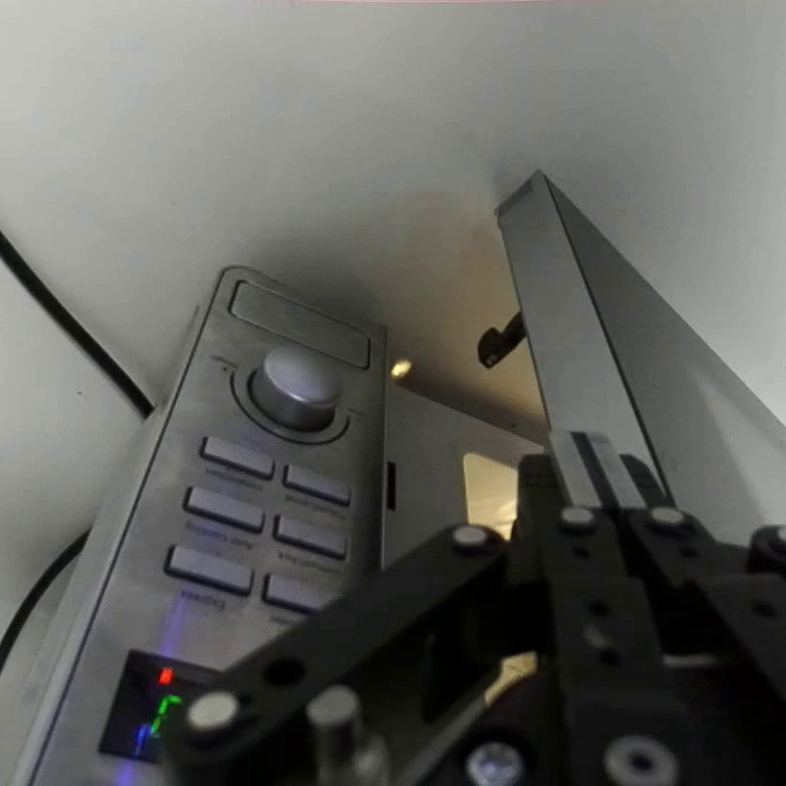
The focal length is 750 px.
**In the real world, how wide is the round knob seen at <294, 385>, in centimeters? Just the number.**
3.0

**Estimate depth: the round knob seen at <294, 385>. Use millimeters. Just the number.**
256

